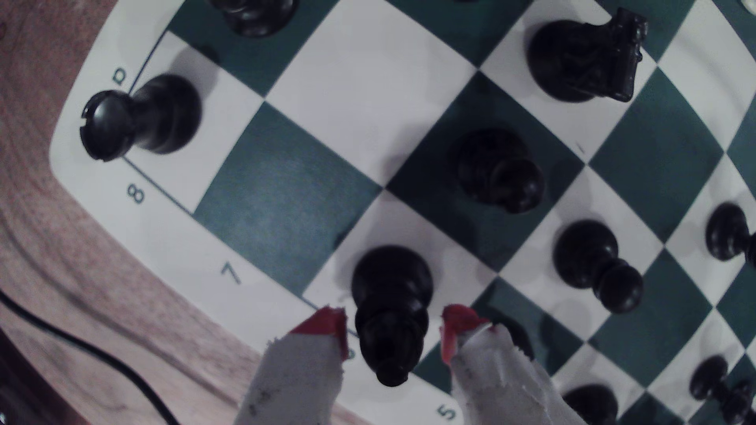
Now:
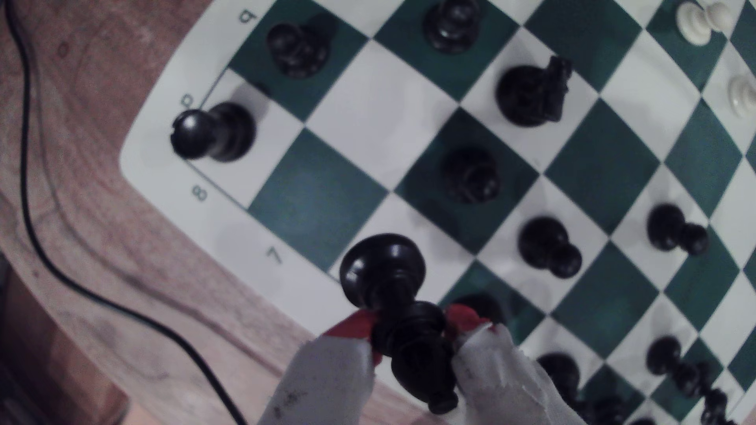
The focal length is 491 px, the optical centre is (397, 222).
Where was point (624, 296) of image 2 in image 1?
[674, 315]
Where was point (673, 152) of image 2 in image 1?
[736, 140]
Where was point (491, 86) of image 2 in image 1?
[521, 46]
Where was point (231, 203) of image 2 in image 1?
[173, 206]
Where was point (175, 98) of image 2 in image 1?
[106, 74]
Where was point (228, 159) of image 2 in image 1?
[166, 149]
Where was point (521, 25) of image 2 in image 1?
out of view
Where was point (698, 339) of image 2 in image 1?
[744, 356]
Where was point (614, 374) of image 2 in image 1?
[655, 402]
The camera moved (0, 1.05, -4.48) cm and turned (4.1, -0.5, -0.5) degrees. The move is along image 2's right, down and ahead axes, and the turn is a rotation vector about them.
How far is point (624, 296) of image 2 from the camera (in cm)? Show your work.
In image 1: (674, 315)
Lens distortion: too large to triangulate
Estimated depth ~ 16.9 cm
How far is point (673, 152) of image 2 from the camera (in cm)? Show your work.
In image 1: (736, 140)
Lens distortion: too large to triangulate
Estimated depth ~ 15.8 cm
